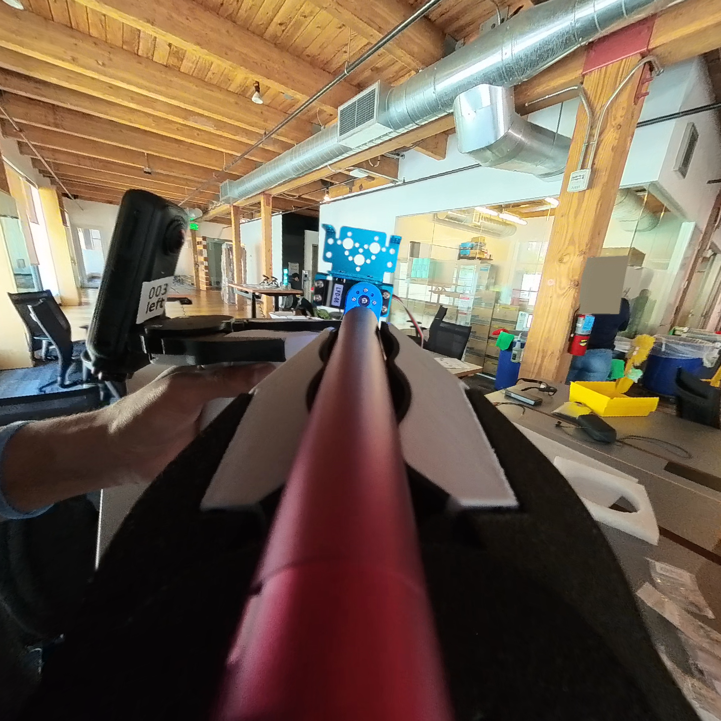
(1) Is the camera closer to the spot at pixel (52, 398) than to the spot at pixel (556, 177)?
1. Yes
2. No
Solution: 1
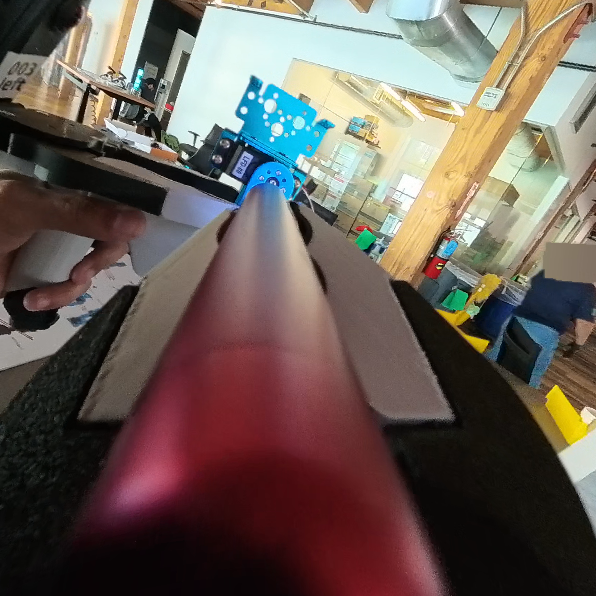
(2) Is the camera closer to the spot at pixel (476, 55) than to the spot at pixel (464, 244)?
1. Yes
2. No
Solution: 1
